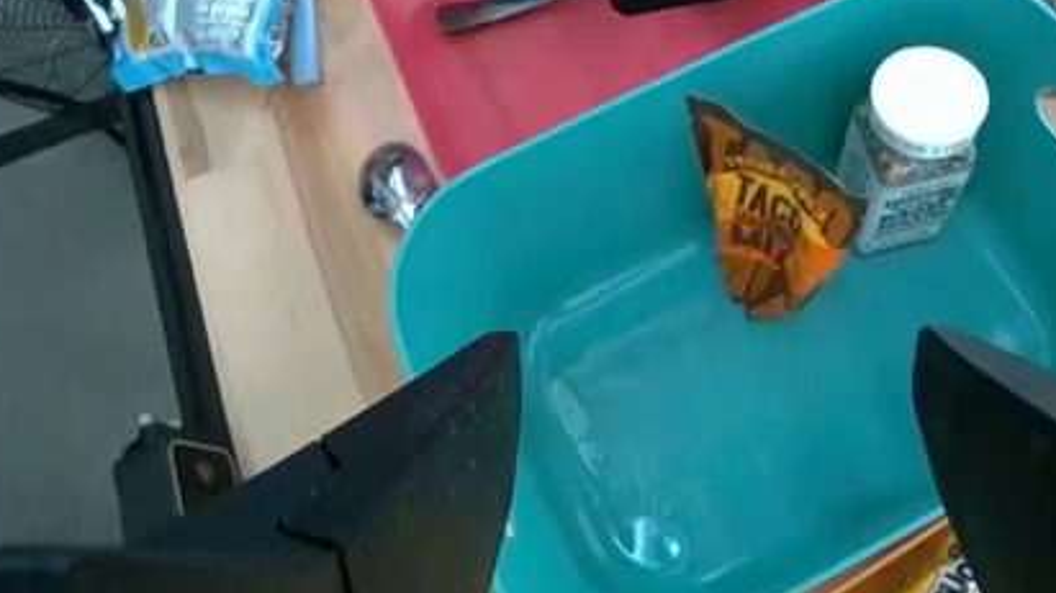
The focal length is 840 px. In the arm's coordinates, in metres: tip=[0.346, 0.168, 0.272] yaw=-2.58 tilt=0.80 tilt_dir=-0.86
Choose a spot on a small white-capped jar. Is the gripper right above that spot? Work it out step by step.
Small white-capped jar: pixel (918, 150)
Spot straight below the gripper: (774, 542)
Error right in the image ≈ 0.064 m
Error up in the image ≈ 0.135 m
Image right, in the arm's axes = (cos(yaw), sin(yaw)) = (cos(-2.58), sin(-2.58)) = (-0.846, -0.533)
Image up, in the arm's axes = (-sin(yaw), cos(yaw)) = (0.533, -0.846)
Move = error right × image right + error up × image up = 0.064 × (-0.846, -0.533) + 0.135 × (0.533, -0.846) = (0.018, -0.148) m
Goal = tip + move = (0.346, 0.168) + (0.018, -0.148) = (0.364, 0.020) m
Length of the move = √(0.018² + (-0.148)²) = 0.149 m
Lined up (within 0.02 m)? 0.149 ≥ 0.02, so no
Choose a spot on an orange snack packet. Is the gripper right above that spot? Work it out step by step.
Orange snack packet: pixel (769, 237)
Spot straight below the gripper: (774, 542)
Error right in the image ≈ 0.005 m
Error up in the image ≈ 0.119 m
Image right, in the arm's axes = (cos(yaw), sin(yaw)) = (cos(-2.58), sin(-2.58)) = (-0.846, -0.533)
Image up, in the arm's axes = (-sin(yaw), cos(yaw)) = (0.533, -0.846)
Move = error right × image right + error up × image up = 0.005 × (-0.846, -0.533) + 0.119 × (0.533, -0.846) = (0.059, -0.103) m
Goal = tip + move = (0.346, 0.168) + (0.059, -0.103) = (0.405, 0.065) m
Length of the move = √(0.059² + (-0.103)²) = 0.119 m
Lined up (within 0.02 m)? 0.119 ≥ 0.02, so no
